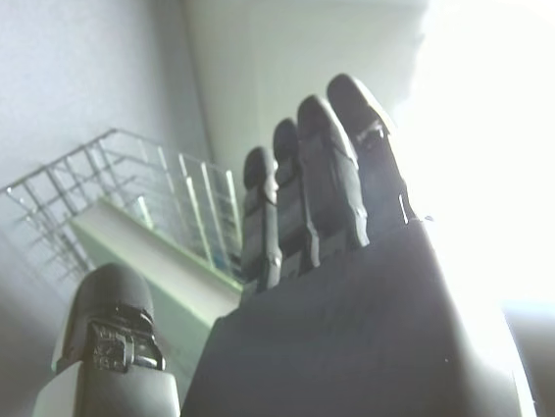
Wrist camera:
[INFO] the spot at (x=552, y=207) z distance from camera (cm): 36.0
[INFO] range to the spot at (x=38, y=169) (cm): 28.5
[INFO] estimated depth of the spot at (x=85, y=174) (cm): 32.3
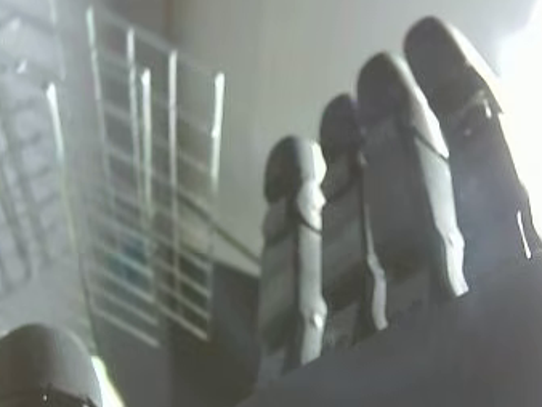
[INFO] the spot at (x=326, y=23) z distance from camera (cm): 39.7
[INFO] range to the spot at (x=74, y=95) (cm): 39.2
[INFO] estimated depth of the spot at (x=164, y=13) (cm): 43.0
